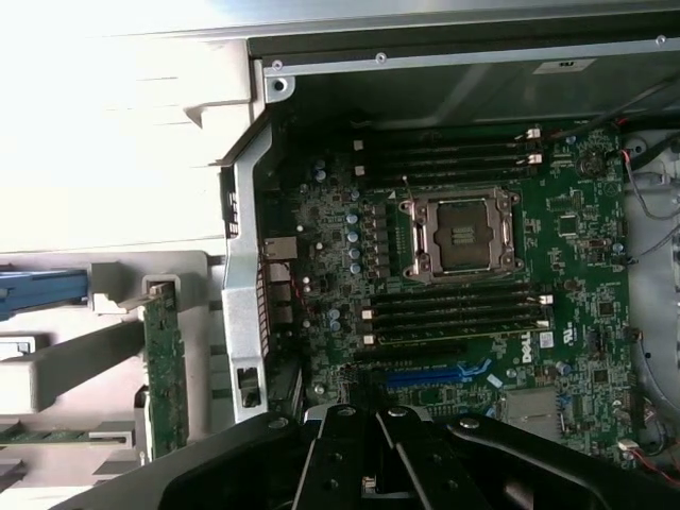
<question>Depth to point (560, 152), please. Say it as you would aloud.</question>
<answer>Fourteen inches.</answer>
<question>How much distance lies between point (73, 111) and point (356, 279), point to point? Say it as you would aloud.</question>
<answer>Eleven inches.</answer>
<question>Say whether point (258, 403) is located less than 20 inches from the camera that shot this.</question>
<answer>Yep.</answer>
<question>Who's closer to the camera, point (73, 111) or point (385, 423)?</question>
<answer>Point (385, 423).</answer>
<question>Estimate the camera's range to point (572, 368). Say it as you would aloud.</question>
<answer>Fourteen inches.</answer>
